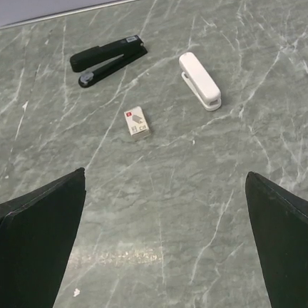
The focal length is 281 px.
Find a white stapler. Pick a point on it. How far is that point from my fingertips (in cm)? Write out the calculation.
Where the fingertips would meet: pixel (164, 176), depth ≈ 14.9 cm
White stapler: pixel (199, 79), depth ≈ 45.5 cm
Forward = object depth − fingertip depth = 45.5 − 14.9 = 30.6 cm
Right of the fingertips ≈ 4.6 cm
Down from the fingertips ≈ -11.9 cm
Straight-line distance = √(forward² + right² + down²) = √(30.6² + 4.6² + (-11.9)²) = 33.2 cm
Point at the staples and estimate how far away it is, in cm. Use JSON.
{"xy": [137, 122], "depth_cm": 46.8}
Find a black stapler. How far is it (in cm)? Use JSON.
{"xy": [106, 52], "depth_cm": 53.5}
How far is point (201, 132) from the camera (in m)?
0.453
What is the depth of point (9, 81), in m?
0.624
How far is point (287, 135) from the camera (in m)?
0.419
